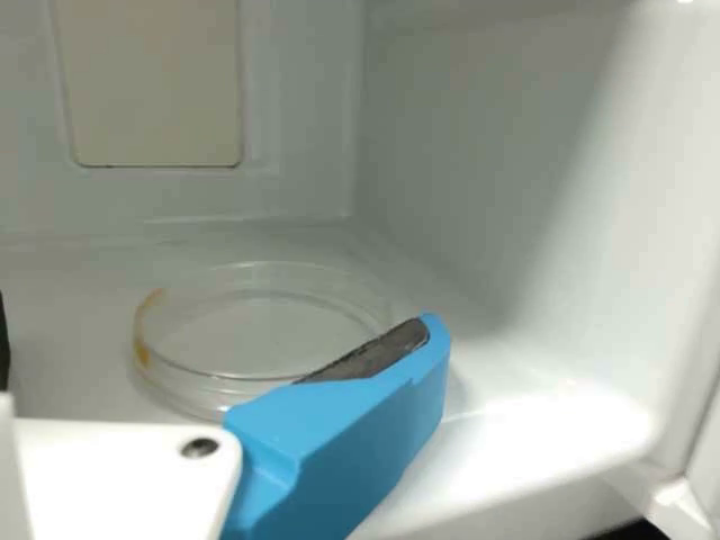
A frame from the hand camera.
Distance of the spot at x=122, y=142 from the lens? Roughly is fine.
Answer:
about 31 centimeters
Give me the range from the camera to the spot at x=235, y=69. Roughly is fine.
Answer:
about 31 centimeters
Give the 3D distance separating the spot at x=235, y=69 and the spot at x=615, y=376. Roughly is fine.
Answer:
about 27 centimeters
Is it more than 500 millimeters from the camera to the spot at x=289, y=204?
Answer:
no
